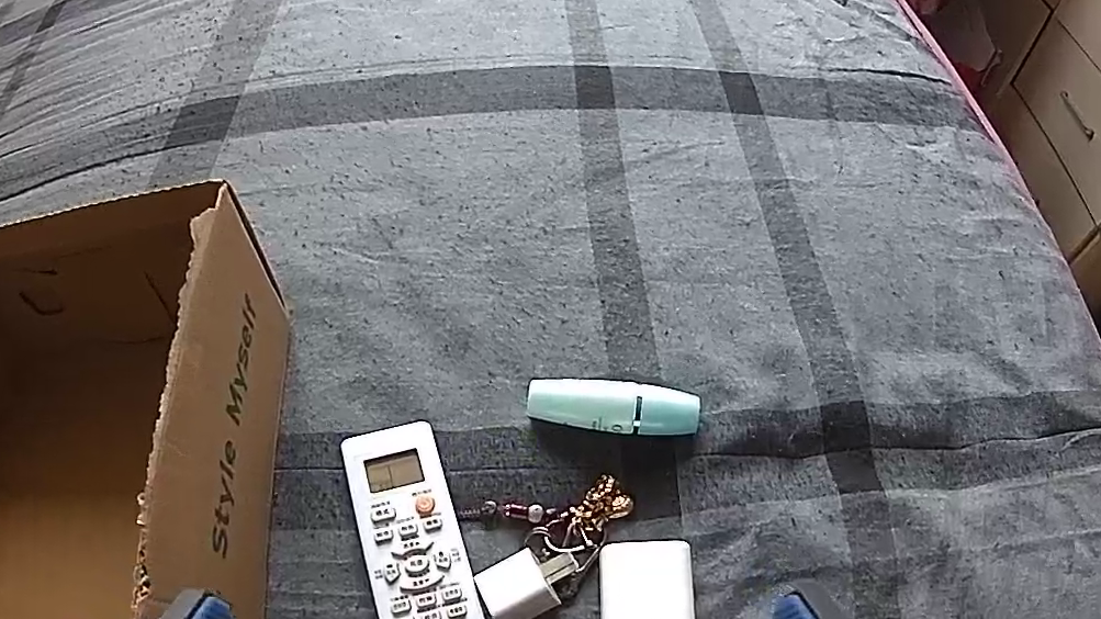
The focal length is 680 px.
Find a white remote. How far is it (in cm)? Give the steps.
Location: (430, 612)
Opposite edges: (368, 575), (463, 548)
Apparent size = √((463 − 368)² + (575 − 548)²) = 99 px
Physical size ≈ 4.6 cm
Depth = focal length × physical size / apparent size = 680 × 4.6 / 99 = 31.6 cm
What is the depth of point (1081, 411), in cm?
32.4
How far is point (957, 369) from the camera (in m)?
0.353
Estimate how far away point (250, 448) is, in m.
0.309
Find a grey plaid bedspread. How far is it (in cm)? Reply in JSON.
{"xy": [528, 108], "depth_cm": 45.8}
